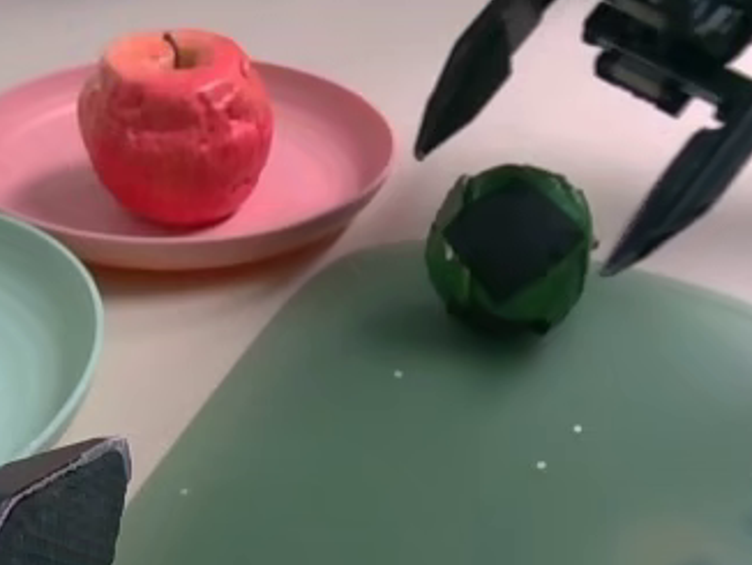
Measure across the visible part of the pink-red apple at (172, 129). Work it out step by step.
True span ≈ 7.5 cm
Edges: (81, 129), (273, 129)
Span in the image = 273 - 81 = 192 px
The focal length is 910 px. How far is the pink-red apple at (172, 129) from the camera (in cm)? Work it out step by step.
Depth = focal length * true span / span in the image = 910 * 7.5 / 192 = 35.5 cm
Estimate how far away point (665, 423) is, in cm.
29.7
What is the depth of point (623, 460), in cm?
28.3
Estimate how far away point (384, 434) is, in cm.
28.7
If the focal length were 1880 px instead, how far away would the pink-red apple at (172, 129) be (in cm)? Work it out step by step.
Depth = focal length * true span / span in the image = 1880 * 7.5 / 192 = 73.4 cm
